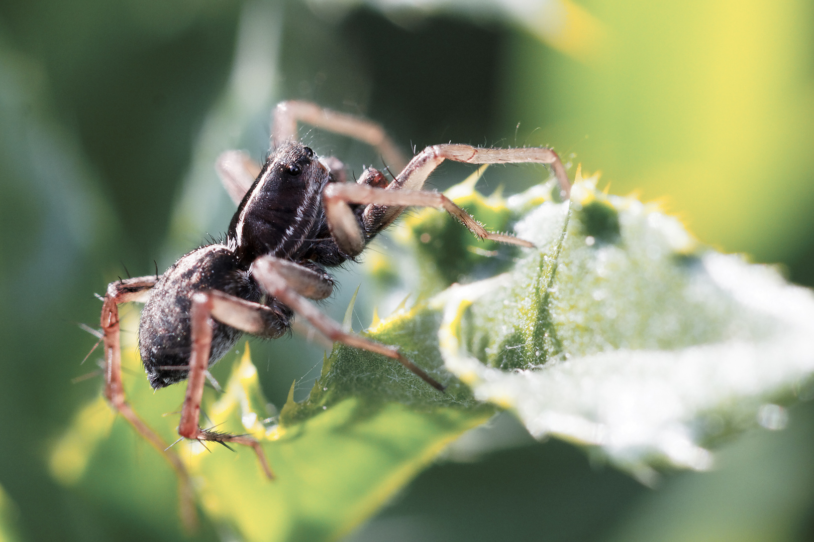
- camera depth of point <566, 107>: 3 centimeters
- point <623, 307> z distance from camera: 2 centimeters
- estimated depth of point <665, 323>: 2 centimeters
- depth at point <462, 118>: 3 centimeters
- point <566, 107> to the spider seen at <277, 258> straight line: 1 centimeter
